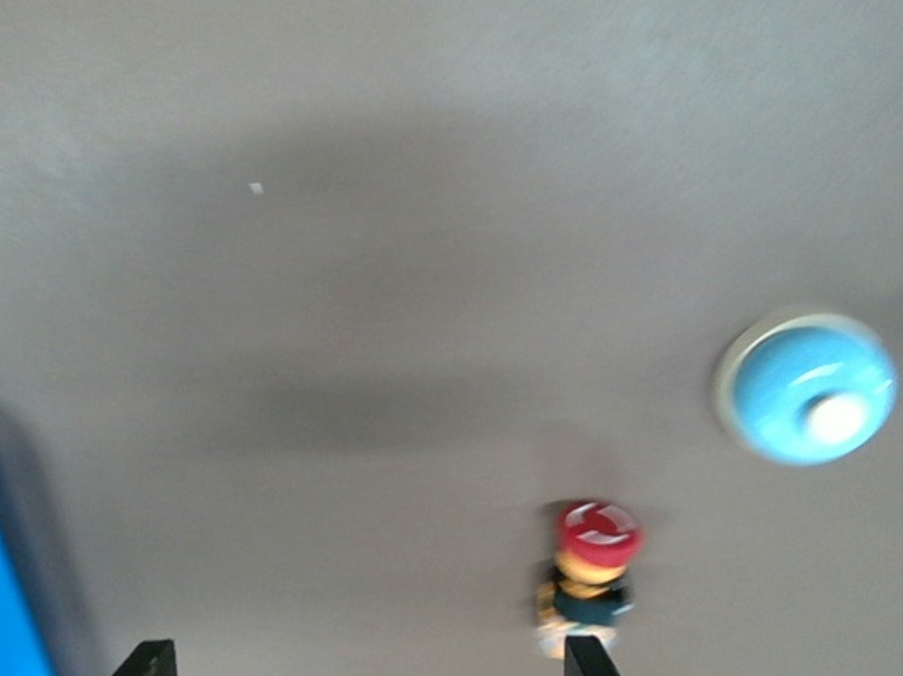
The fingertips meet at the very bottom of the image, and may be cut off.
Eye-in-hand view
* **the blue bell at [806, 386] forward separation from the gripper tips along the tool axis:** 9.8 cm
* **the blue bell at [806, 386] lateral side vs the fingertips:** right
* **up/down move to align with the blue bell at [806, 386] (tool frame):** 5.8 cm up
